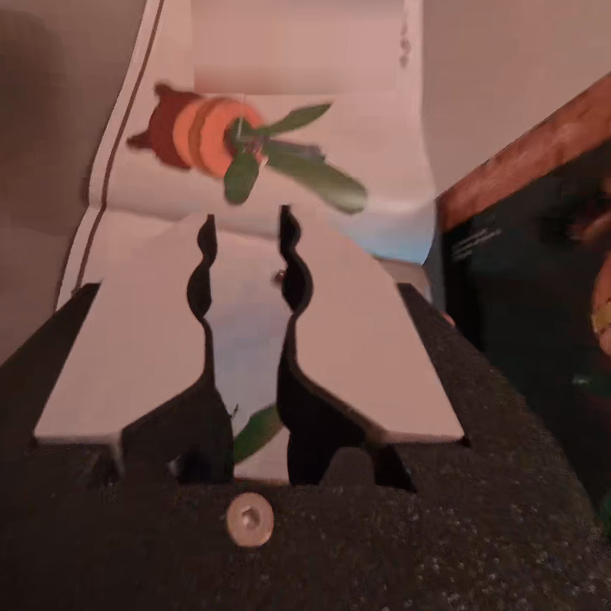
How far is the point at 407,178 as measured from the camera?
22.5 centimetres

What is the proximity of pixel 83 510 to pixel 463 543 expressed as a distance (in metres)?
0.047

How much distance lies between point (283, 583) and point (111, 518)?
0.072 feet

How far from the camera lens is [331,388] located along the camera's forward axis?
74mm

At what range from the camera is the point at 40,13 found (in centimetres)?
18.2

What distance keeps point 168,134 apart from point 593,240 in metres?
0.186

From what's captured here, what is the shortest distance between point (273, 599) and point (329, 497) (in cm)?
1.3

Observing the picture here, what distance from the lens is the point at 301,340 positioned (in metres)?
0.081

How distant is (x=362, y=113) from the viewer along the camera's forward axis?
23.3 cm

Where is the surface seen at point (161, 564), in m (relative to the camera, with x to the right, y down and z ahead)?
(-0.017, 0.029, 0.049)

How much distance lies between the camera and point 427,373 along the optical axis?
0.079 m

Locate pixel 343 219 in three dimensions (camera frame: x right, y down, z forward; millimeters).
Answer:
(18, -48, 208)

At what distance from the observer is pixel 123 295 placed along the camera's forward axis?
3.35 inches

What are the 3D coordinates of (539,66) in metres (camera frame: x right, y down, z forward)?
(0.163, -0.172, 0.282)

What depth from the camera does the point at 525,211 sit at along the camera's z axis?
0.175 metres

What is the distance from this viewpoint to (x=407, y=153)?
235 mm
